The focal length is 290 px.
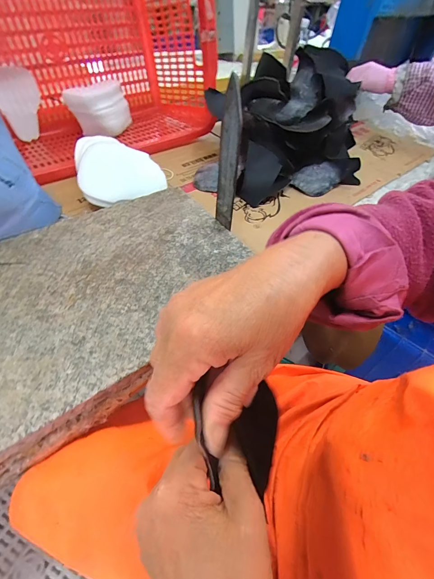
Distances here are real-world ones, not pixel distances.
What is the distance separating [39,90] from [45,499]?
33.03 inches

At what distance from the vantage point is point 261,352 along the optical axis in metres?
0.152

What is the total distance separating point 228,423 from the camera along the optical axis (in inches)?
6.41

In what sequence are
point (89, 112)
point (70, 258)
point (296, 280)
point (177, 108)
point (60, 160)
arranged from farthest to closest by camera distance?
point (177, 108) > point (89, 112) > point (60, 160) > point (70, 258) > point (296, 280)

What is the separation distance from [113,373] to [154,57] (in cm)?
88.6

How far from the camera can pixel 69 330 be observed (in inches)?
13.52

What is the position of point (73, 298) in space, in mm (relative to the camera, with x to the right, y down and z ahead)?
(-188, 12, 373)

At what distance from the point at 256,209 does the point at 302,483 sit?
456mm

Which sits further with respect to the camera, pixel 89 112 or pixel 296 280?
pixel 89 112

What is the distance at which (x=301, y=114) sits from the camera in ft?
1.935

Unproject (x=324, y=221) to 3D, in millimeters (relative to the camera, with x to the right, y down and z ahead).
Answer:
(73, -46, 195)

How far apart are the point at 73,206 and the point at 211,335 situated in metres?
0.532

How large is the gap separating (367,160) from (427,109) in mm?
218

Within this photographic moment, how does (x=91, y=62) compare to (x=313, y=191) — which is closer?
(x=313, y=191)

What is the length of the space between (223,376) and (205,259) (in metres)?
0.290

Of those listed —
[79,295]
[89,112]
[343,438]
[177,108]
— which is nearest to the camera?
[343,438]

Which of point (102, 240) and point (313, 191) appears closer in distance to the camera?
point (102, 240)

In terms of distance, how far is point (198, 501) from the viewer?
15.6 cm

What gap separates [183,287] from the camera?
15.72 inches

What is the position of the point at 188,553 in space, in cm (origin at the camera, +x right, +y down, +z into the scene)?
(-1.4, 13.0, 14.1)

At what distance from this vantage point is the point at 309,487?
0.272 m

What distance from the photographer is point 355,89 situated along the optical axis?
1.923 ft

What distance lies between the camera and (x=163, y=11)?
0.690 meters
